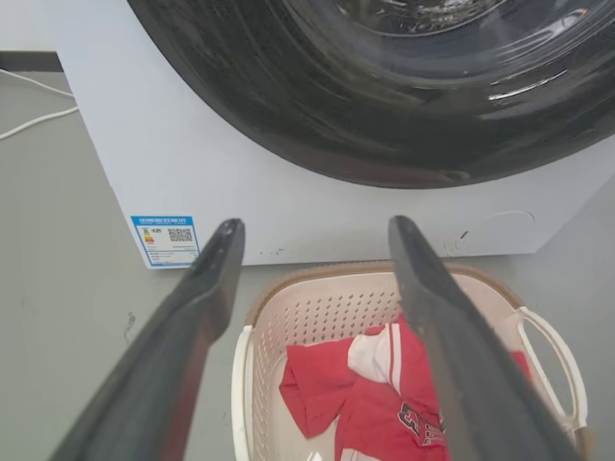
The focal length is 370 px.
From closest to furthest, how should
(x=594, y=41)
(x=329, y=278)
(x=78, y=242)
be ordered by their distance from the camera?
(x=594, y=41) → (x=329, y=278) → (x=78, y=242)

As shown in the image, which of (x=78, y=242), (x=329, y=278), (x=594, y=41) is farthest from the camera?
(x=78, y=242)

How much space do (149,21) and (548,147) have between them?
0.38 metres

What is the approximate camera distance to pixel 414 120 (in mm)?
345

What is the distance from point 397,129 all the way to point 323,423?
0.34 meters

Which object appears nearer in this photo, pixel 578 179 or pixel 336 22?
pixel 336 22

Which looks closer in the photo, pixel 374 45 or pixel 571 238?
pixel 374 45

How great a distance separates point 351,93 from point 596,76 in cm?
22.5

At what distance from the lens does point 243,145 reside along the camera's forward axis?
38.4 centimetres

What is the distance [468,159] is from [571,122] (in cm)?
10.3

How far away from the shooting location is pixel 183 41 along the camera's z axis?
26.3 cm

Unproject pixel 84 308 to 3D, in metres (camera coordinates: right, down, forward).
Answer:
(-0.320, 0.112, 0.547)

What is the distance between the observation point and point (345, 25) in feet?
1.03

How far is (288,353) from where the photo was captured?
0.49m

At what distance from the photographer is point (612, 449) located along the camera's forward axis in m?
0.46

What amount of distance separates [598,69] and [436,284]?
1.188 ft

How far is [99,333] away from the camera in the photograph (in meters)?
0.53

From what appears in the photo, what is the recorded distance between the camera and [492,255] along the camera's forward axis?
0.64 meters

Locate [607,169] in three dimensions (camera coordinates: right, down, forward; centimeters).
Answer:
(39.9, -8.1, 45.6)

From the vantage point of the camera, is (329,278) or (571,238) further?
(571,238)

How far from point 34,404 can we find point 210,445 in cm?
22.5

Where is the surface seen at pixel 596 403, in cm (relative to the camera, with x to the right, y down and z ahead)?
(40.0, 24.1, 49.1)

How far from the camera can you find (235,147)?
15.22 inches
